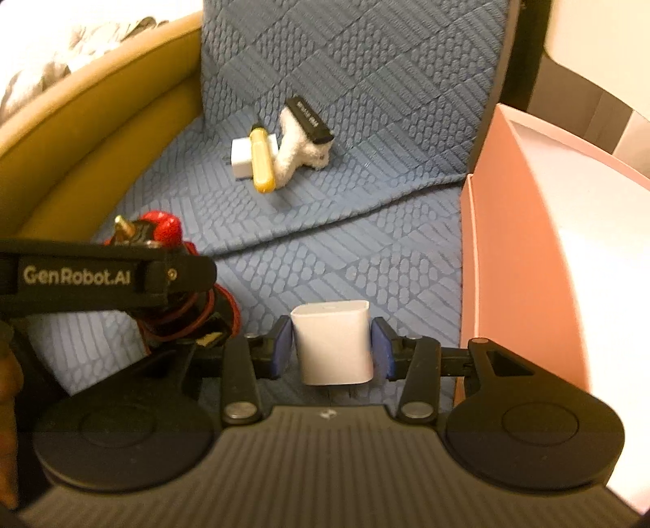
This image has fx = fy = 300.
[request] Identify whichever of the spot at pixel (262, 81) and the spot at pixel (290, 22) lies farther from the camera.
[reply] Probably the spot at pixel (262, 81).
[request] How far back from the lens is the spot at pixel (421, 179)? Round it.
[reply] Somewhere near 0.32 metres.
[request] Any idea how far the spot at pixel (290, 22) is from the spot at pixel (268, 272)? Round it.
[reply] I'd say 0.28 metres.
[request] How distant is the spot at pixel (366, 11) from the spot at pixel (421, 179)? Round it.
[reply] 0.20 metres or so.
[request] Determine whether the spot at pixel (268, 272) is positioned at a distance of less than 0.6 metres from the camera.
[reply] Yes
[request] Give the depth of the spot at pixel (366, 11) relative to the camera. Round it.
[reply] The camera is 0.24 metres from the spot at pixel (366, 11).
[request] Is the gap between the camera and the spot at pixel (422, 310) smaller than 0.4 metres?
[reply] Yes
